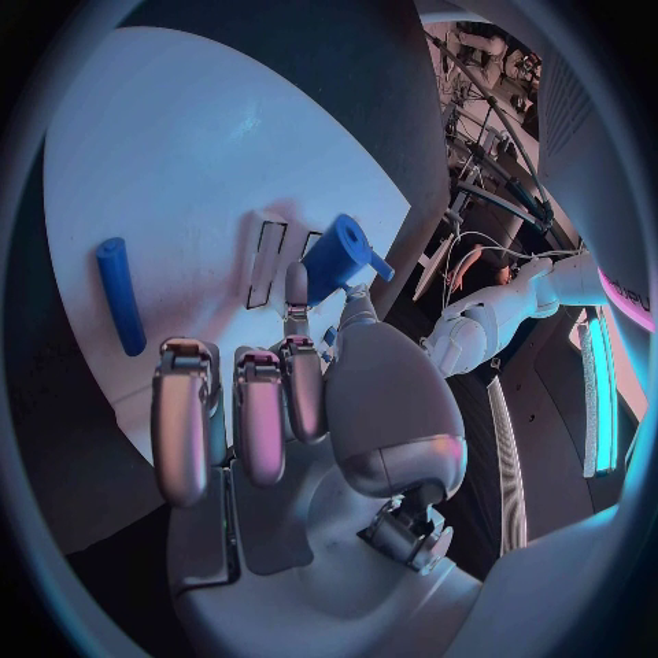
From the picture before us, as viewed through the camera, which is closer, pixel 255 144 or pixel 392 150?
pixel 255 144

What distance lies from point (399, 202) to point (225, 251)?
0.252 meters

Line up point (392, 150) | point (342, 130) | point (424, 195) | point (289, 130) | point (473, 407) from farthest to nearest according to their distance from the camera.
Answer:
point (473, 407) > point (424, 195) > point (392, 150) > point (342, 130) > point (289, 130)

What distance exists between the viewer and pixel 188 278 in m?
0.091

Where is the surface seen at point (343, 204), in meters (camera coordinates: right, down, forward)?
(0.018, -0.092, 0.157)

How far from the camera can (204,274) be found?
0.323 feet

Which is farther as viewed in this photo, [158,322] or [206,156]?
[158,322]

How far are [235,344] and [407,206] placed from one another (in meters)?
0.313

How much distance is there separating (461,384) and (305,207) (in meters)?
2.460

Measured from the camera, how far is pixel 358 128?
117 mm

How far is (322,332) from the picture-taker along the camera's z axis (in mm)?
289

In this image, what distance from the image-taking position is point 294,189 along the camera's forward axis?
0.370 ft

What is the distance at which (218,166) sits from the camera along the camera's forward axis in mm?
70

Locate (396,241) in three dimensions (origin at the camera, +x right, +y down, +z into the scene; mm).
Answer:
(144, -136, 334)

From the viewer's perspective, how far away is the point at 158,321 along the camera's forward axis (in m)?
0.086

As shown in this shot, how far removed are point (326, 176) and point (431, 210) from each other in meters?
0.419

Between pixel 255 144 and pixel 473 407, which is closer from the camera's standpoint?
pixel 255 144

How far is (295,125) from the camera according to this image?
0.085m

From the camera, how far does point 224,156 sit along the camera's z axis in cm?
7.0

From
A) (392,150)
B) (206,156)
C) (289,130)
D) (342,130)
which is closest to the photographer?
(206,156)

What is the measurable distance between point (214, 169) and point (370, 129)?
13.6cm

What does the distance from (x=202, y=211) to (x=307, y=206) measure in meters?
0.078

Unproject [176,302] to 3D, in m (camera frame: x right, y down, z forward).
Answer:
(-0.090, -0.013, 0.091)
